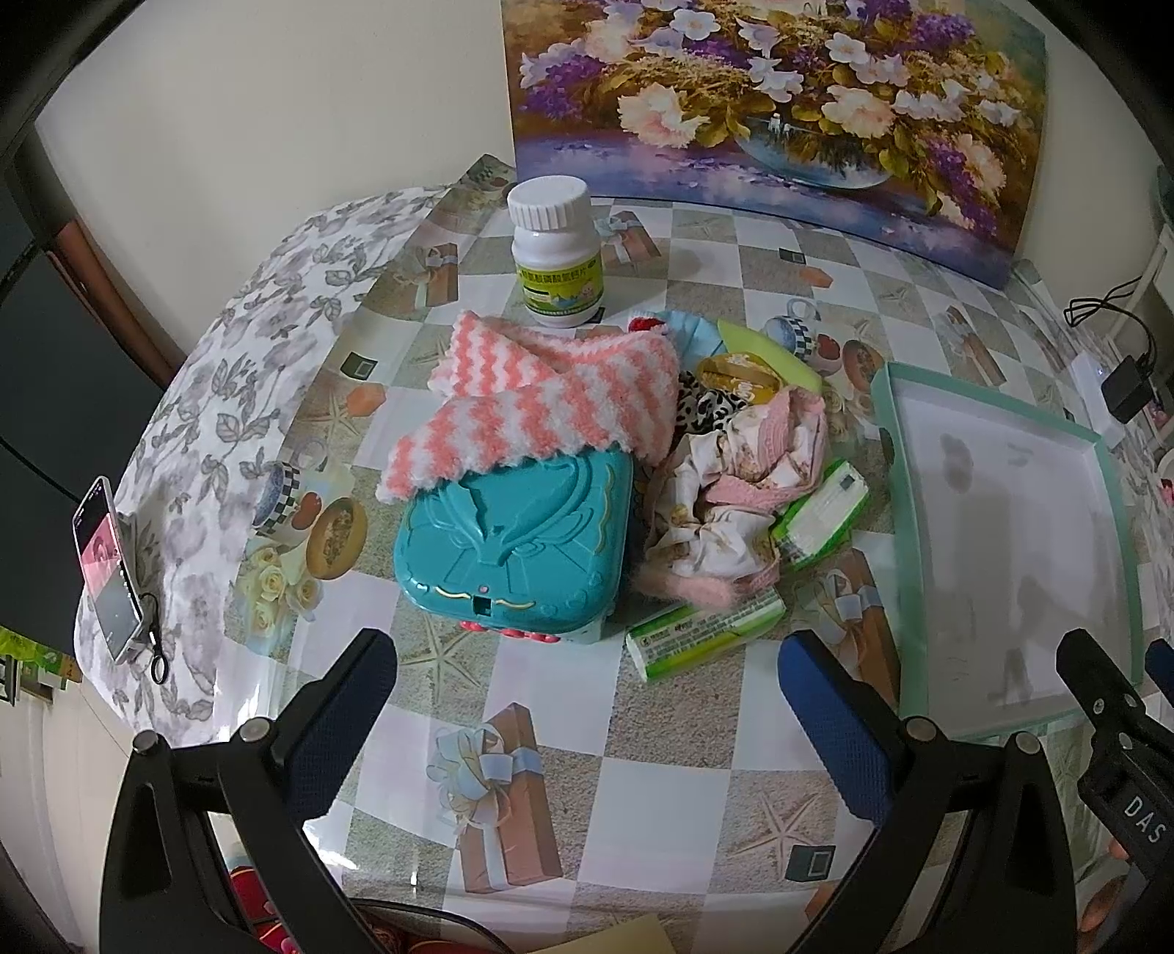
> Depth of the teal case @ x=507, y=548 from the viewer?
Approximately 148 mm.
> What would you say the width of the teal case @ x=507, y=548 is?
Approximately 57 mm.
> How long would a straight line from the fuzzy pink-white cloth @ x=523, y=392 to the teal case @ x=507, y=548 be?
Approximately 64 mm.
